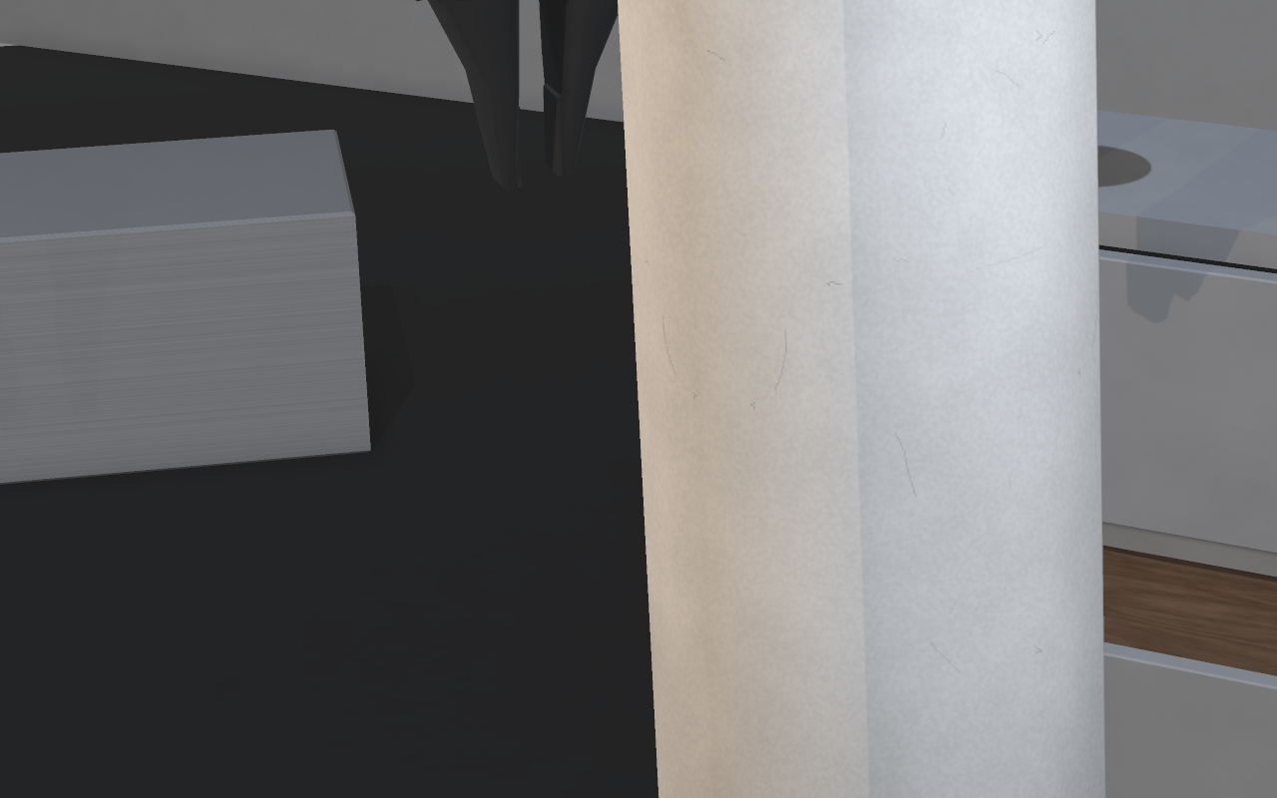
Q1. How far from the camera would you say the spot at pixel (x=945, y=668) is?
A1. about 16.7 inches

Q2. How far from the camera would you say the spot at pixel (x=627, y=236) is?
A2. about 150.2 inches

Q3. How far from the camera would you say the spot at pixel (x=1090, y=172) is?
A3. about 16.9 inches

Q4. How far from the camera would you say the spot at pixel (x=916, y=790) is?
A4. about 16.9 inches

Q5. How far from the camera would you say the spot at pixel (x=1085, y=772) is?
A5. about 17.6 inches

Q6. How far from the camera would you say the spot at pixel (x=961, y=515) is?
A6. about 16.5 inches

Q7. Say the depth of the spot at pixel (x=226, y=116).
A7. about 172.1 inches

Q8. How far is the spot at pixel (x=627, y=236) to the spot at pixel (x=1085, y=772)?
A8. about 133.2 inches

